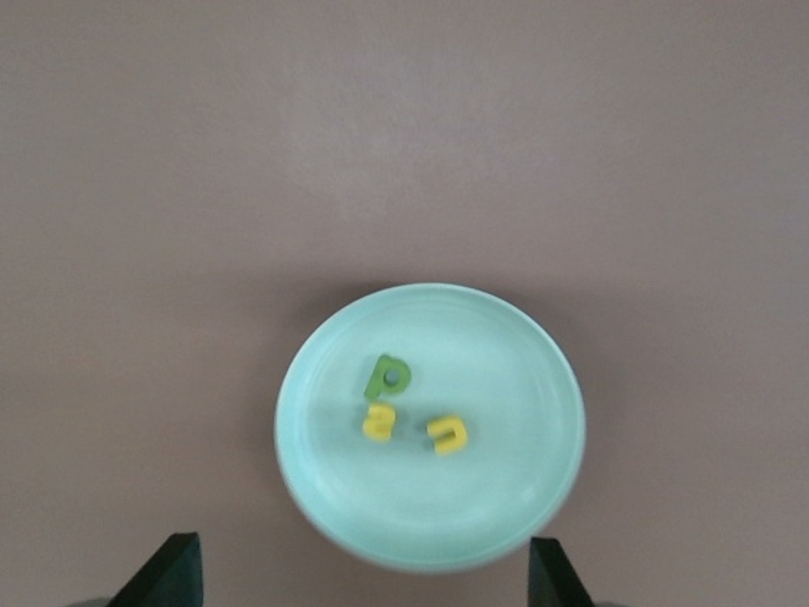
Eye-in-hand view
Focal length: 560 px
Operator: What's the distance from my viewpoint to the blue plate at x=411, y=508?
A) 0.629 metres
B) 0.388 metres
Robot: B
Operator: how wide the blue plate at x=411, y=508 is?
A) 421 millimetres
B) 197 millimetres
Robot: B
